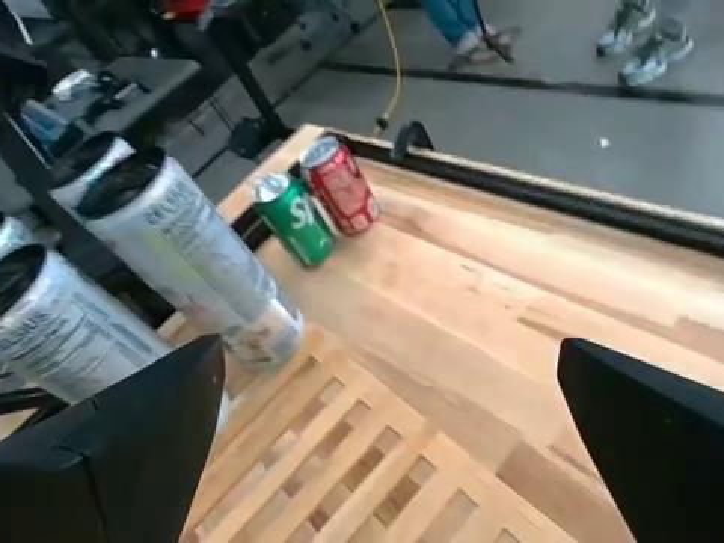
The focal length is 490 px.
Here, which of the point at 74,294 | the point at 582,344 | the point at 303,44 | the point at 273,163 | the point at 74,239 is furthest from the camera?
the point at 303,44

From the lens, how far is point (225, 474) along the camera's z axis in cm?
30.3

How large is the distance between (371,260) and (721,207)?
130.4 centimetres

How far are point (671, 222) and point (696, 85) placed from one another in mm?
1706

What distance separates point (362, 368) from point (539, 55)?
2.41m

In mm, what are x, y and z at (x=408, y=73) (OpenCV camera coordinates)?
(255, -1106, 2721)

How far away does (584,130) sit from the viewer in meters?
1.85

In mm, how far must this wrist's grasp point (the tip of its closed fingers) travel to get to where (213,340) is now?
41

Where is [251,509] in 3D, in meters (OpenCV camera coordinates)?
(-0.064, 0.137, 0.280)

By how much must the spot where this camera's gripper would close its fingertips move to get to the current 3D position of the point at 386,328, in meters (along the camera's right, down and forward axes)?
(0.018, 0.044, 0.434)

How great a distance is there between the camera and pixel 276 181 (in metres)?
0.59

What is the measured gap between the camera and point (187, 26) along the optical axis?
2.60 m

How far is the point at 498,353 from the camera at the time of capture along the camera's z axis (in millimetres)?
467

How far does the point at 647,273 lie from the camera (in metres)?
0.45

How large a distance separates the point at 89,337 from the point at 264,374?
126 millimetres

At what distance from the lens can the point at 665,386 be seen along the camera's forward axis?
0.08m

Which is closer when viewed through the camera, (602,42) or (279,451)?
(279,451)

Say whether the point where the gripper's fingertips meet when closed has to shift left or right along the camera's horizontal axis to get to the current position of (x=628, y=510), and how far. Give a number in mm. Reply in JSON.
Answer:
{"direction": "right", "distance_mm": 37}

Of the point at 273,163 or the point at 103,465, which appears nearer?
the point at 103,465

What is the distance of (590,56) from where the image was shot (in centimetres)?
213.6

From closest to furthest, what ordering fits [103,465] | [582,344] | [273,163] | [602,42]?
[103,465] → [582,344] → [273,163] → [602,42]

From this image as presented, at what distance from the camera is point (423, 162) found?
27.13 inches

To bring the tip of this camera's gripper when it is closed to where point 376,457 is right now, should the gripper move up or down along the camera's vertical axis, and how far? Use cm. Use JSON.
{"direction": "down", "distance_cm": 8.4}

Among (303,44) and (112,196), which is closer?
(112,196)

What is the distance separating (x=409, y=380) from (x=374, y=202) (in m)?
0.26

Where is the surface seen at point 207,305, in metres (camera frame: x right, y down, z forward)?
(-0.090, 0.020, 0.282)

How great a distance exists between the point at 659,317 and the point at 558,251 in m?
0.12
